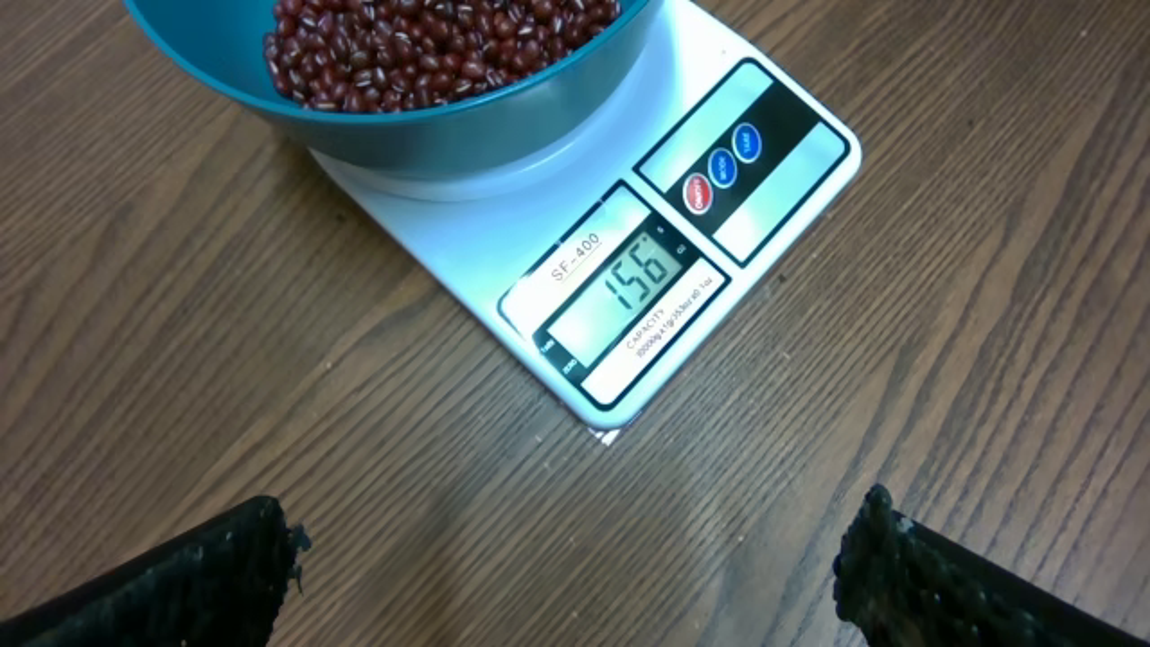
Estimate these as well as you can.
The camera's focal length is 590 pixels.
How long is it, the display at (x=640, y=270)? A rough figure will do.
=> Around 5 centimeters.
